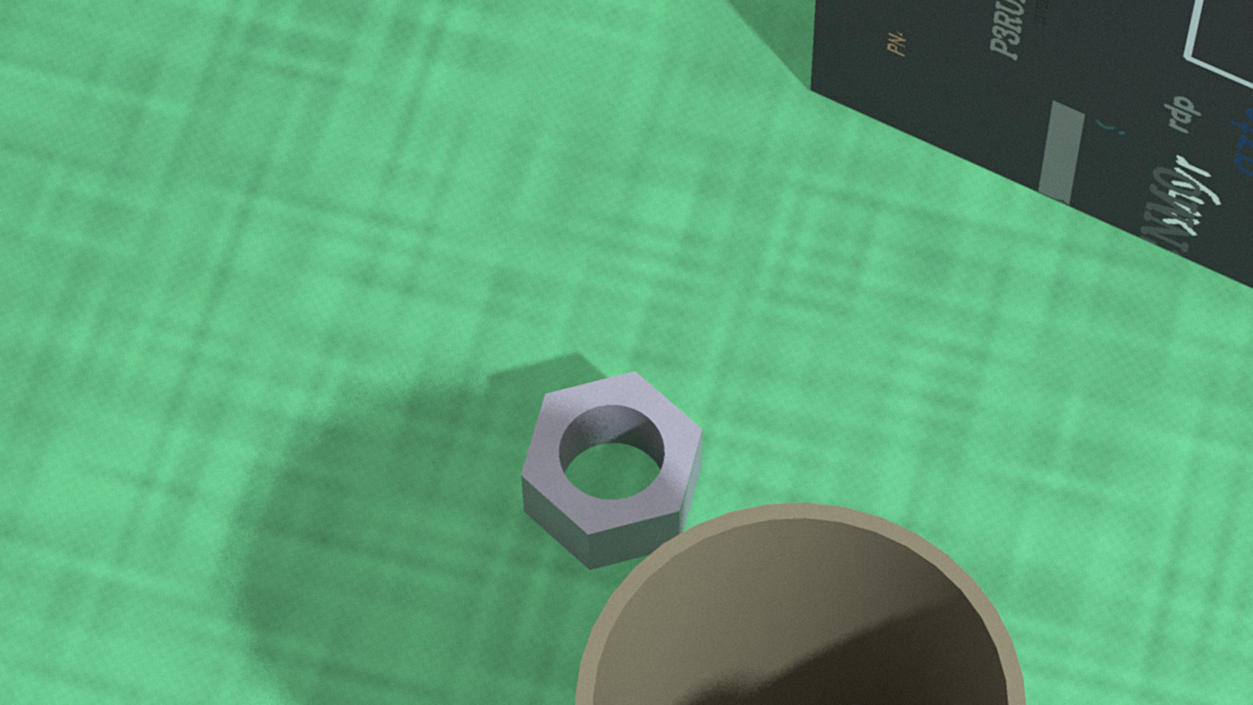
Prompt: Determine whether pixel (1140, 221) is located at a distance greater than 20 inches from the camera. (Y/N)
Response: Y

Prompt: Estimate the camera's range to the nut @ (605, 422). In inches, please. Round it. Leave out the unit.
Response: 31

Prompt: How much distance lies between pixel (1201, 108) and the nut @ (605, 422), point to point in inches? Round it. Leave out the unit.
Response: 5

Prompt: 38 inches — is pixel (950, 627) closer than that to the camera? (Y/N)
Response: Y

